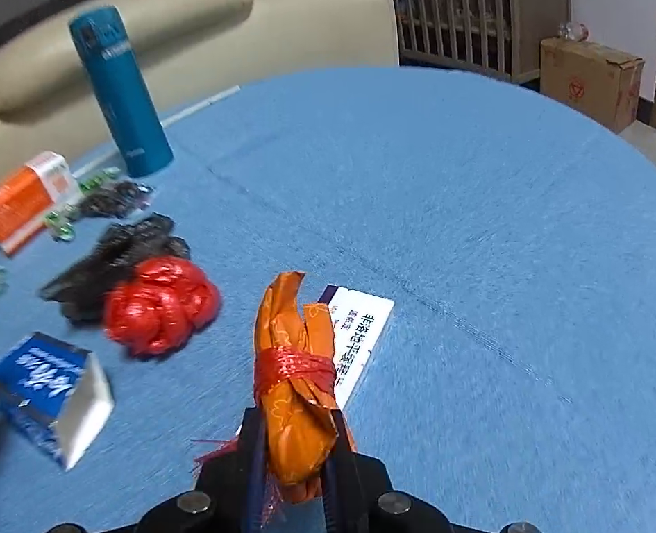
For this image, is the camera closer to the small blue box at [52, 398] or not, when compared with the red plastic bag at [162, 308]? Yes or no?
Yes

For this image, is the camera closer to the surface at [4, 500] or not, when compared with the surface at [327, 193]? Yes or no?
Yes

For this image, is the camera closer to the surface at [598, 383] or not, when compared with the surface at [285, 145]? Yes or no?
Yes

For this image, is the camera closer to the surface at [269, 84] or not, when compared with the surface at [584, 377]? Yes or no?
No

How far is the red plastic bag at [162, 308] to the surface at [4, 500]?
Looks like 0.178 metres.

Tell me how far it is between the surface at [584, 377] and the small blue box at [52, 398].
About 0.317 metres apart.

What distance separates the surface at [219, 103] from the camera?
0.664 metres.

